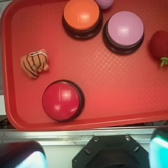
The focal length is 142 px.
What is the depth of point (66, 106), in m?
0.27
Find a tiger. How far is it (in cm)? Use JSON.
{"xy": [34, 64], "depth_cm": 27.4}
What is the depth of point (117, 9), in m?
0.30
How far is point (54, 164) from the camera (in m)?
0.29
